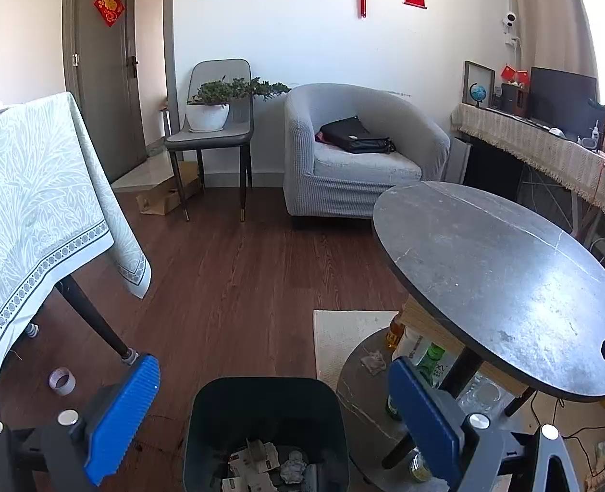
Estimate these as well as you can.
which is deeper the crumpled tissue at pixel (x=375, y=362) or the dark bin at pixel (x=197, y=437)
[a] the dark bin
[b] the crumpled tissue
[b] the crumpled tissue
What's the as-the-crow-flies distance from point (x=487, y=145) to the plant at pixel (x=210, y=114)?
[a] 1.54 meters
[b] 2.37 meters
[a] 1.54 meters
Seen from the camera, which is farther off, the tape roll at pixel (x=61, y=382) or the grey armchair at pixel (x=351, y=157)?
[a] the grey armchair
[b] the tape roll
[a] the grey armchair
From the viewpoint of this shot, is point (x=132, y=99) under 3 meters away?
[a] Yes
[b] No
[a] Yes
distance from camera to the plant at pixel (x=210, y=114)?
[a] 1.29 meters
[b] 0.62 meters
[a] 1.29 meters
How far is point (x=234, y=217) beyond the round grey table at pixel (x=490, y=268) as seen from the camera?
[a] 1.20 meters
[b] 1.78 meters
[a] 1.20 meters
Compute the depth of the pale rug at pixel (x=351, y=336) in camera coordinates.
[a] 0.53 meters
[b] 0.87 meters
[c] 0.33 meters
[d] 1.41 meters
[b] 0.87 meters
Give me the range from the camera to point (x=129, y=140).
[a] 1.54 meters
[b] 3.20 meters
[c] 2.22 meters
[c] 2.22 meters
